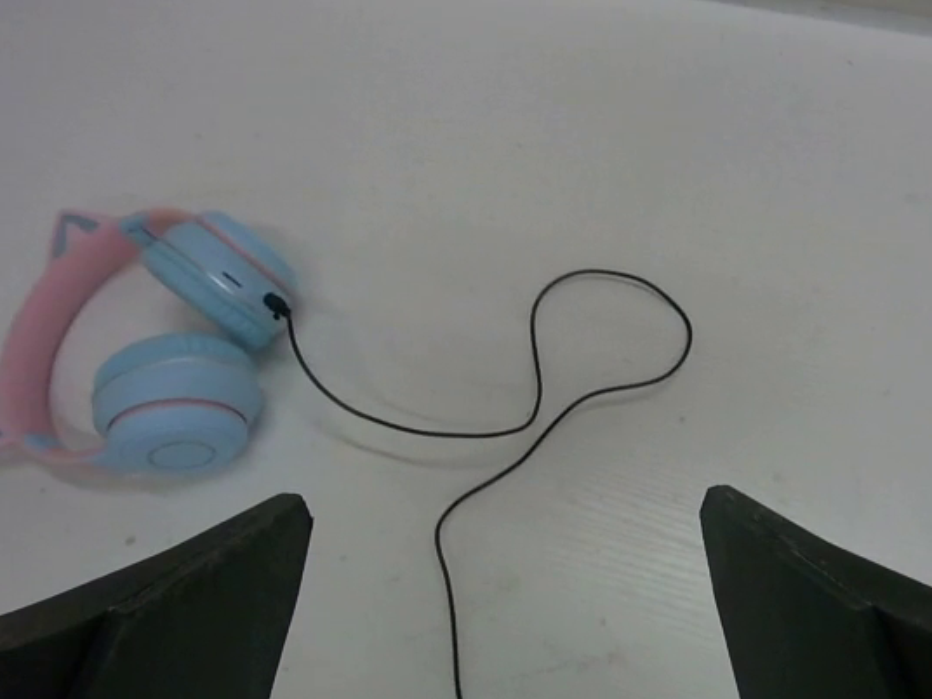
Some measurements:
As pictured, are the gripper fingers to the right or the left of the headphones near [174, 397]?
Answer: right
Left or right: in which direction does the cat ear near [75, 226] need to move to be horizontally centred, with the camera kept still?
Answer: right
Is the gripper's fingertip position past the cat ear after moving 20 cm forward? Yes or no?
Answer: No.
